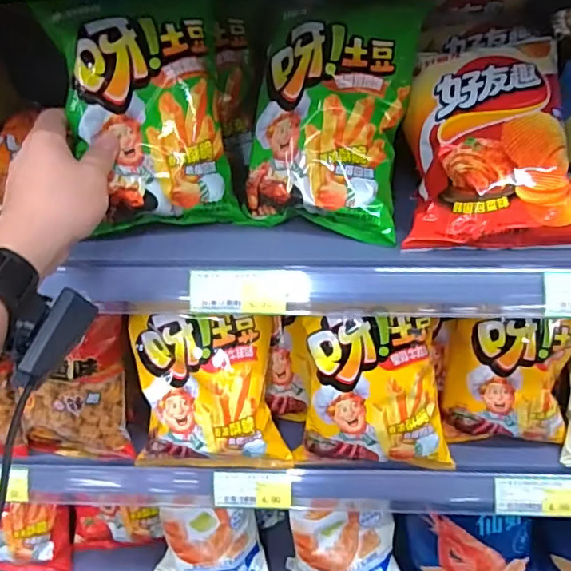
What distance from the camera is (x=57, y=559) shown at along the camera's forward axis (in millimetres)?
794

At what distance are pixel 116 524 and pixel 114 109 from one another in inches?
23.52

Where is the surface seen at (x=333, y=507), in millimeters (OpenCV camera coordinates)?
(59, 272, 670)

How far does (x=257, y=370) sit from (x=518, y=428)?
0.273 meters

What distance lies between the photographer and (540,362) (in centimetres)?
52.4

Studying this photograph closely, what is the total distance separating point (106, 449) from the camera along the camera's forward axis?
23.94 inches

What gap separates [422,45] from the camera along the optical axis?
58.5 cm

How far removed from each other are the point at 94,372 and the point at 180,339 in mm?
103

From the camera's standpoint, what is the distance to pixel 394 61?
0.474 metres

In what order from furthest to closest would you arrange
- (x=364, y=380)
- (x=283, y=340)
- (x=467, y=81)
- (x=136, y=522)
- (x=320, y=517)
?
(x=136, y=522), (x=320, y=517), (x=283, y=340), (x=364, y=380), (x=467, y=81)

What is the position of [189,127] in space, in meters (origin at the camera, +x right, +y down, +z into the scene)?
(-0.084, -0.139, 0.472)

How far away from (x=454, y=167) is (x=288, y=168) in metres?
0.142

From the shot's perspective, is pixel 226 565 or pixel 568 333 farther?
pixel 226 565

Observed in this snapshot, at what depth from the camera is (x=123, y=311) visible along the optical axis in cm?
56.5

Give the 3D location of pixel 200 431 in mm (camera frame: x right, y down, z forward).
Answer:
(-87, 148, 554)

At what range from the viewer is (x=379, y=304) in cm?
51.0

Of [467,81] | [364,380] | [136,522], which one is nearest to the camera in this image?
[467,81]

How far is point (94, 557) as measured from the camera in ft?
2.706

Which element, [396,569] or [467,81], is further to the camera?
[396,569]

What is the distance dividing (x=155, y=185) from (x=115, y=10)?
149 millimetres

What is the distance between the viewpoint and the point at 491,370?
54.8 cm

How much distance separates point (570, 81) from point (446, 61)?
0.440ft

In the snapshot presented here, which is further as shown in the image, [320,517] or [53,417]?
[320,517]
